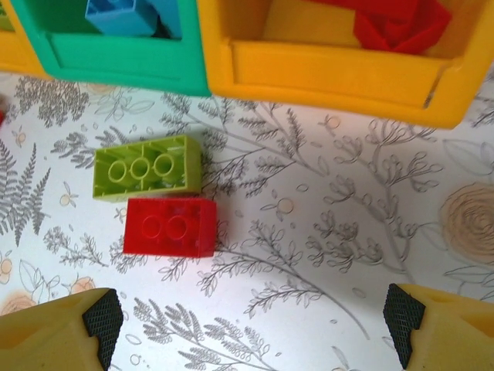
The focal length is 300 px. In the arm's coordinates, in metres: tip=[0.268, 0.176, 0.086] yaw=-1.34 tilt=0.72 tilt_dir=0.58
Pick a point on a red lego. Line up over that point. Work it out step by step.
Red lego: pixel (165, 227)
Where the gripper would land: (291, 280)
Gap right in the image ≈ -0.065 m
Gap up in the image ≈ 0.029 m
Image right, in the arm's axes = (cos(yaw), sin(yaw)) = (cos(-1.34), sin(-1.34)) = (0.229, -0.973)
Image up, in the arm's axes = (-sin(yaw), cos(yaw)) = (0.973, 0.229)
Move = gap right × image right + gap up × image up = -0.065 × (0.229, -0.973) + 0.029 × (0.973, 0.229) = (0.013, 0.070) m
New position = tip + move = (0.268, 0.176) + (0.013, 0.070) = (0.281, 0.246) m
Length of the move = √(0.013² + 0.070²) = 0.071 m
Lined up before moving (within 0.02 m)? 0.071 ≥ 0.02, so no
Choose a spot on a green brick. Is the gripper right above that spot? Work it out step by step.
Green brick: pixel (158, 166)
Where the gripper would land: (291, 280)
Gap right in the image ≈ -0.072 m
Gap up in the image ≈ 0.065 m
Image right, in the arm's axes = (cos(yaw), sin(yaw)) = (cos(-1.34), sin(-1.34)) = (0.229, -0.973)
Image up, in the arm's axes = (-sin(yaw), cos(yaw)) = (0.973, 0.229)
Move = gap right × image right + gap up × image up = -0.072 × (0.229, -0.973) + 0.065 × (0.973, 0.229) = (0.047, 0.085) m
New position = tip + move = (0.268, 0.176) + (0.047, 0.085) = (0.315, 0.261) m
Length of the move = √(0.047² + 0.085²) = 0.097 m
Lined up (within 0.02 m)? 0.097 ≥ 0.02, so no
